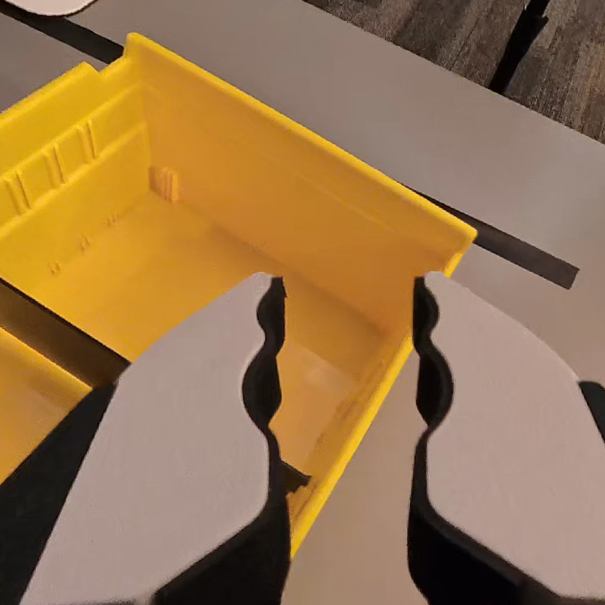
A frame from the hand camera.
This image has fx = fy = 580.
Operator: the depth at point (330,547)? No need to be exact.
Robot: The camera is 29 cm from point (330,547).
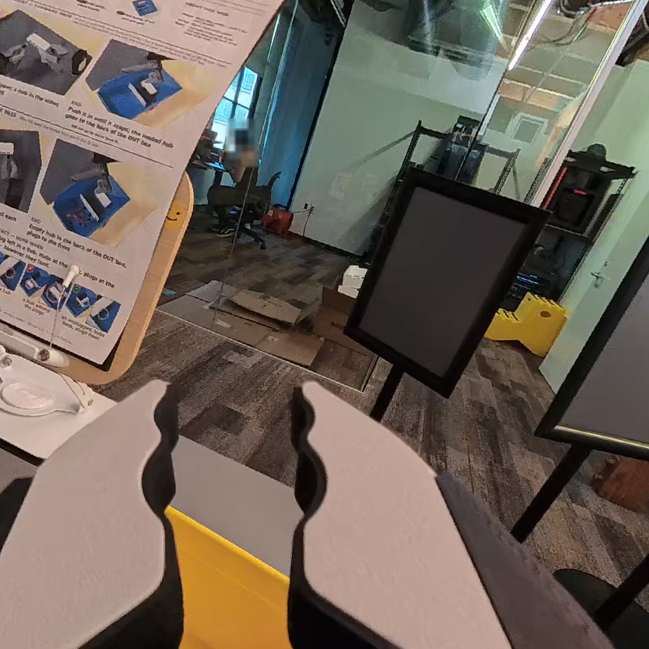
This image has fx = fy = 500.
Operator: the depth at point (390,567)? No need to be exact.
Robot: The camera is 7 cm from point (390,567).
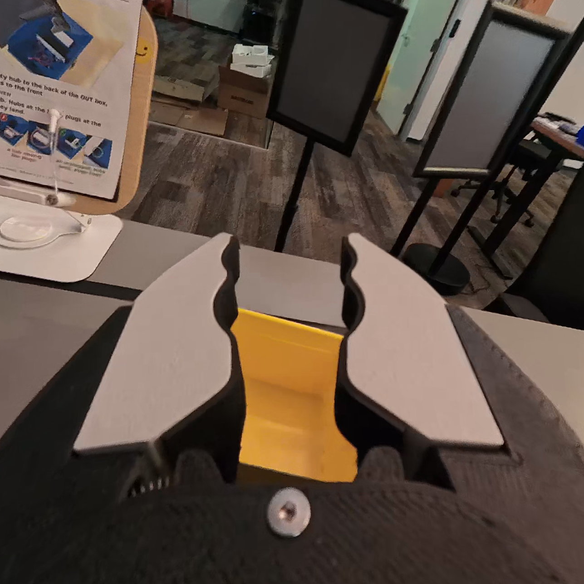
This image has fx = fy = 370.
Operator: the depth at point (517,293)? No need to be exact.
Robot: The camera is 105 cm from point (517,293).
